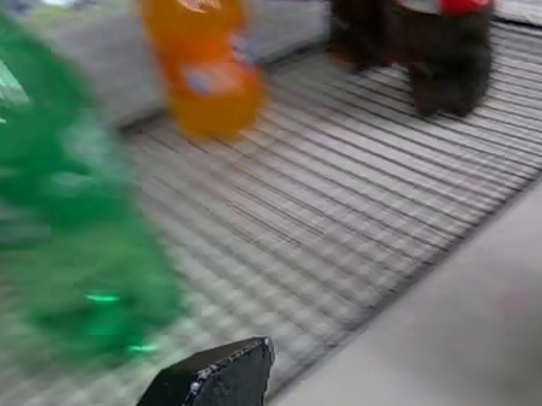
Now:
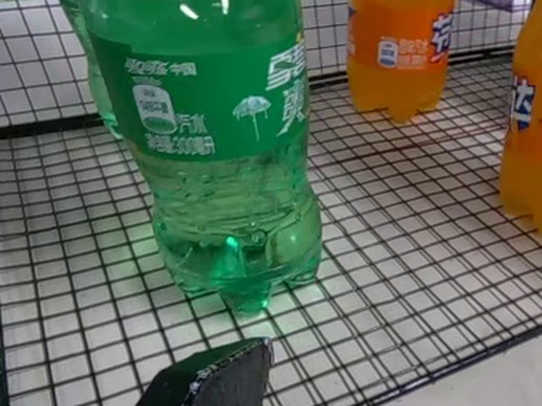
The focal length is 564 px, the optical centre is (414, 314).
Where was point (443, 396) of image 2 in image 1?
[321, 375]
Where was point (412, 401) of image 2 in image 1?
[295, 387]
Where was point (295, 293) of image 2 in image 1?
[166, 327]
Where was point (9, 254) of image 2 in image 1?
out of view
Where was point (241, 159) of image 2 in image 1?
[80, 229]
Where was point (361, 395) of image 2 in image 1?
hidden
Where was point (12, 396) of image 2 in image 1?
out of view
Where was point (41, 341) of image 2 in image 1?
out of view
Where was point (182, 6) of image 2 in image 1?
out of view
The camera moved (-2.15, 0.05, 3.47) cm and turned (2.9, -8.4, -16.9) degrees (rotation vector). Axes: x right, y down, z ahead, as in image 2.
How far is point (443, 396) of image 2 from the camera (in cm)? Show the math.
Match in image 1: (321, 375)
Lens distortion: small
With the camera's turn undone = (321, 375) rotated by (-2.9, 8.4, 16.9) degrees = (385, 385)
Disparity in x = 385 - 443 = -58 px
Pixels from centre = 385 - 414 = -29 px
Depth = (focal length * move right - pixels from centre * move ahead) / disparity = (564 * (-2.15) - (-29) * 3.47) / (-58) = (-1212.6 - (-100.63)) / (-58) = -1111.97 / (-58) = 19.2 cm
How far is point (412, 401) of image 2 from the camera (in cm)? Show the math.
Match in image 1: (295, 387)
Lens distortion: small
With the camera's turn undone = (295, 387) rotated by (-2.9, 8.4, 16.9) degrees = (358, 389)
Disparity in x = 358 - 412 = -54 px
Pixels from centre = 358 - 414 = -56 px
Depth = (focal length * move right - pixels from centre * move ahead) / disparity = (564 * (-2.15) - (-56) * 3.47) / (-54) = (-1212.6 - (-194.32)) / (-54) = -1018.28 / (-54) = 18.9 cm
